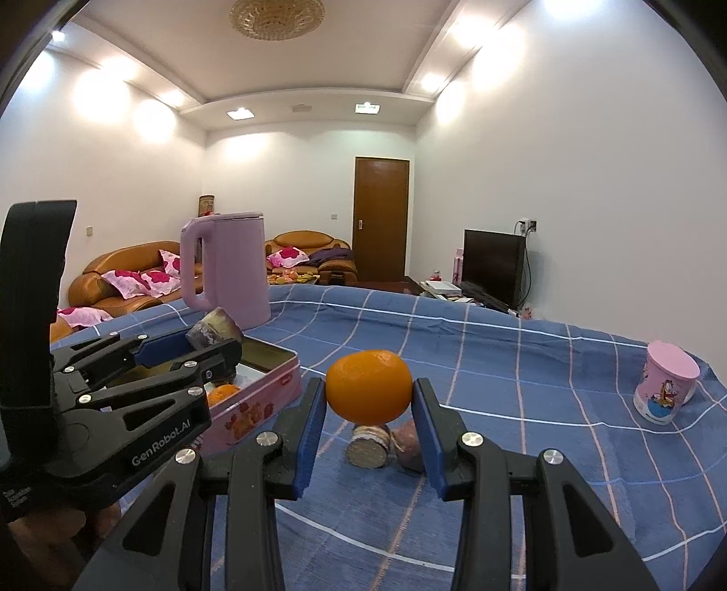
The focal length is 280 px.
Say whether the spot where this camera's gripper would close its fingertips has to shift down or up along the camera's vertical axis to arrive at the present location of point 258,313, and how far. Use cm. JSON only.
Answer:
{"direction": "up", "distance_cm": 3.4}

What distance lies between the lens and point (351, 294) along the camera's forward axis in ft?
1.706

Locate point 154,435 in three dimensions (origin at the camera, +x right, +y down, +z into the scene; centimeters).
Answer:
(-7.6, 4.4, 7.2)

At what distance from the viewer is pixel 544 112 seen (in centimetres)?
108.8

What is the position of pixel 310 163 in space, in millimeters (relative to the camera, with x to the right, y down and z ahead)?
(-896, -2379, 3937)

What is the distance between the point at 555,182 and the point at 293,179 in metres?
3.839

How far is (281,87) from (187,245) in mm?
3777

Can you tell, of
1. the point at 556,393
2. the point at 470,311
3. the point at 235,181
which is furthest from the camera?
the point at 235,181

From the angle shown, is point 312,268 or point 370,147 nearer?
point 312,268

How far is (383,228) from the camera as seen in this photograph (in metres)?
4.394

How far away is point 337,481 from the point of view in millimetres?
189

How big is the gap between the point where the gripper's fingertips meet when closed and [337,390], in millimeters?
22

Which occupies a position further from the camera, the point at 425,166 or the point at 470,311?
the point at 425,166

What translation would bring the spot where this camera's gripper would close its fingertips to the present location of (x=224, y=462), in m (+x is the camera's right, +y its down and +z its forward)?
(-0.044, 0.008, -0.063)

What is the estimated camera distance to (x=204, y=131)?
135.95 inches

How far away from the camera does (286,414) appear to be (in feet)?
0.299

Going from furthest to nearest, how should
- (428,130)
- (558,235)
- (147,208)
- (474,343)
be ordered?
(428,130)
(147,208)
(558,235)
(474,343)

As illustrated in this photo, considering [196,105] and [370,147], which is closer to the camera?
[196,105]

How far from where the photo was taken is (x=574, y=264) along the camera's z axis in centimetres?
111.2

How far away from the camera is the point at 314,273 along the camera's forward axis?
3197mm

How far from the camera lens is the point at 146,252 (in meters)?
2.316

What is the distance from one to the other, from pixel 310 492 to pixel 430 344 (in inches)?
11.44

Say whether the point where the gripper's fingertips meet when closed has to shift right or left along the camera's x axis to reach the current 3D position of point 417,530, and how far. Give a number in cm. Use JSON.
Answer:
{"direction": "right", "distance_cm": 3.4}

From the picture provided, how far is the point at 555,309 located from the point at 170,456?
5.389 ft

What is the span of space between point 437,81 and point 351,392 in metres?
3.720

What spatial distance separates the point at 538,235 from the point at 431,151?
2.500m

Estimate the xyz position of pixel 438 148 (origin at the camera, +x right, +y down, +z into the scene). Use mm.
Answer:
(897, -2055, 2991)
